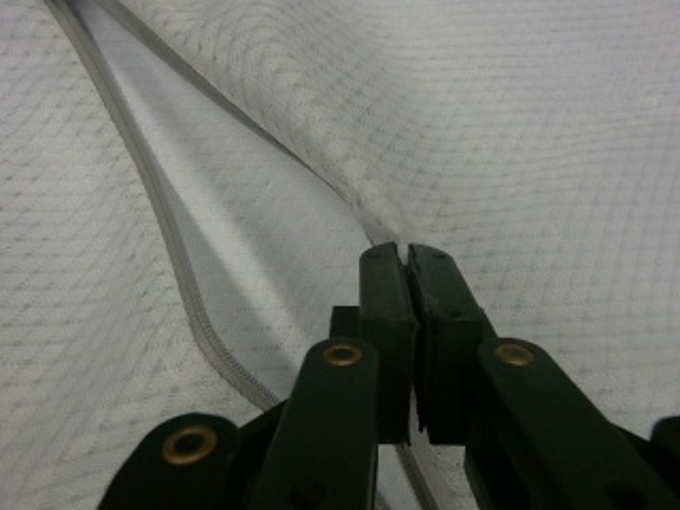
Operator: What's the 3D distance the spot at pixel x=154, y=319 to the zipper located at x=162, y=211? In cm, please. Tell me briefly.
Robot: My estimate is 4.1 centimeters.
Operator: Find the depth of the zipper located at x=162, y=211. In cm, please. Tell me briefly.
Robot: About 17.2 centimeters.
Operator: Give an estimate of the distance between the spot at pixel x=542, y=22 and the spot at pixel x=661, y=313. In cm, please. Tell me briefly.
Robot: My estimate is 13.8 centimeters.
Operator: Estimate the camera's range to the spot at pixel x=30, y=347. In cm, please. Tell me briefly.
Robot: Looks like 14.5 centimeters.
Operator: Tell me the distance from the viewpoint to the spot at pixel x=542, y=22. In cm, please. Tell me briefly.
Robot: Looks like 20.6 centimeters.
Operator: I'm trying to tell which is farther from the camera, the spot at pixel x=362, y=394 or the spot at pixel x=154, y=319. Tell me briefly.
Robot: The spot at pixel x=154, y=319 is more distant.
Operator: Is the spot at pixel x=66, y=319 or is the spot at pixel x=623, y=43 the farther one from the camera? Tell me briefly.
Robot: The spot at pixel x=623, y=43 sits farther back.
